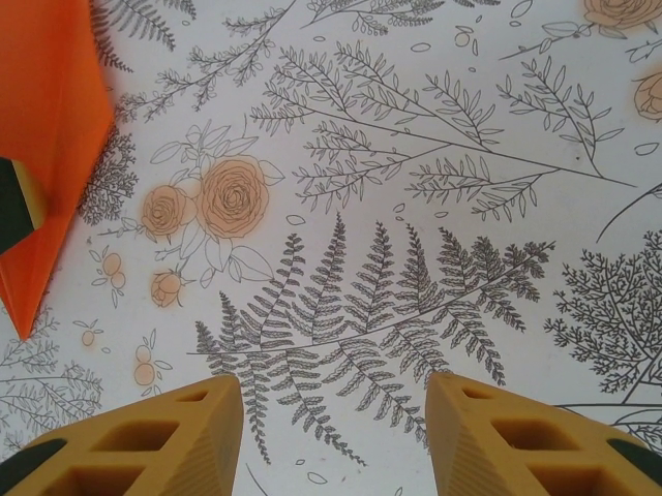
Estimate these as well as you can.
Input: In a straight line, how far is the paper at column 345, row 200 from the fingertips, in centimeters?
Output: 9.8
